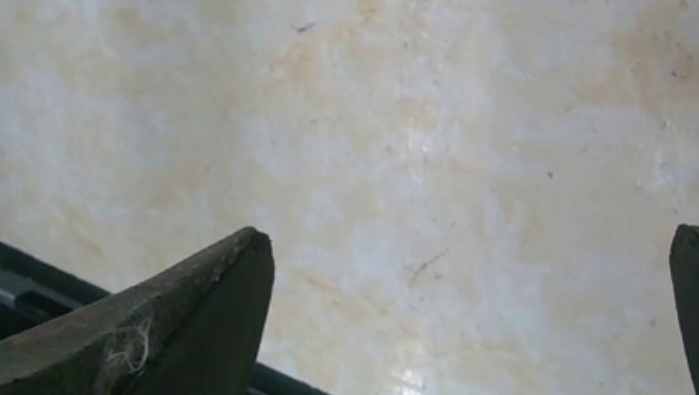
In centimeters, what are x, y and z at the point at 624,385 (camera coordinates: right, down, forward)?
(11.5, 7.9, 29.1)

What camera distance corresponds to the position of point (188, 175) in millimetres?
410

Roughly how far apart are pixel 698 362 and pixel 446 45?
0.190 m

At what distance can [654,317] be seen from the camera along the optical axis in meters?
0.273

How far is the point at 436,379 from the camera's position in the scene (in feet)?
1.155

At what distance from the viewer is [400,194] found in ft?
1.080

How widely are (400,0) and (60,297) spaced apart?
1.141ft

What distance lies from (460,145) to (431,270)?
64mm

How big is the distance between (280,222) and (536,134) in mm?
153

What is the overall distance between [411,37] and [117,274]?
269 mm

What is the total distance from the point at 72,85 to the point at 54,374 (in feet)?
1.282

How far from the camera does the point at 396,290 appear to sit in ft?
1.145

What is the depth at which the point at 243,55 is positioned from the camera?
358mm

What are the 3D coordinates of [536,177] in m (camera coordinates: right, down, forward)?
(0.076, -0.008, 0.285)

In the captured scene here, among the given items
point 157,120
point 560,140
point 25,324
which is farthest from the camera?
point 25,324

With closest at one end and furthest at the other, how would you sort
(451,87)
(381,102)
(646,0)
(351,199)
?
(646,0), (451,87), (381,102), (351,199)

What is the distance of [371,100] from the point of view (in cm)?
32.2

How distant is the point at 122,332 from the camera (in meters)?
0.098

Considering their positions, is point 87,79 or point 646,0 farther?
point 87,79

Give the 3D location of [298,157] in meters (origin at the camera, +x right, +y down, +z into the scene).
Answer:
(-0.023, -0.020, 0.359)

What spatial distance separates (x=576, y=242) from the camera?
0.284m

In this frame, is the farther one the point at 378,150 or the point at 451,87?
the point at 378,150

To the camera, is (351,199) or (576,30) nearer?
(576,30)
